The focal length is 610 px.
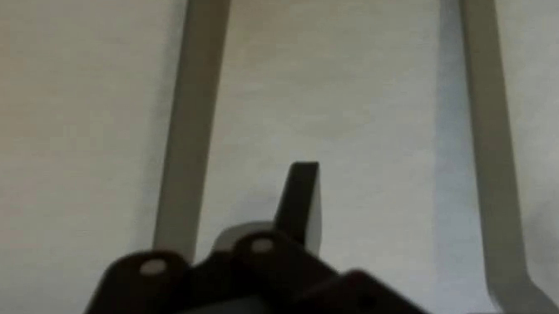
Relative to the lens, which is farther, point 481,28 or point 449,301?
point 449,301

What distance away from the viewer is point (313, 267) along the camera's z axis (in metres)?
0.109

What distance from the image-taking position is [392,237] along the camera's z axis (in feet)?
0.631

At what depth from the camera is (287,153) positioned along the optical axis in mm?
185

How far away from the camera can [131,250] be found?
20.2cm

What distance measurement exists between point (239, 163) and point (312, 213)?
54mm

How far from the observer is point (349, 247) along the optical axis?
195mm

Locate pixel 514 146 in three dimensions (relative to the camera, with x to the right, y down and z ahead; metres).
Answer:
(0.071, -0.003, 0.177)

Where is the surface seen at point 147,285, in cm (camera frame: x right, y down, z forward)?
(-2.1, 2.1, 10.8)

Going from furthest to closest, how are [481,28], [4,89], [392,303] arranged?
[4,89] > [481,28] > [392,303]

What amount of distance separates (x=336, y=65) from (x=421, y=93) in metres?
0.026

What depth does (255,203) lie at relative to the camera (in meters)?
0.192

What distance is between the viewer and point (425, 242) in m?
0.192

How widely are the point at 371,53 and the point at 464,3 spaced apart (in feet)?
0.098

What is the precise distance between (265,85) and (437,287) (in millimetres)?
86

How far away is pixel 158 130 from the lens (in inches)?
7.36
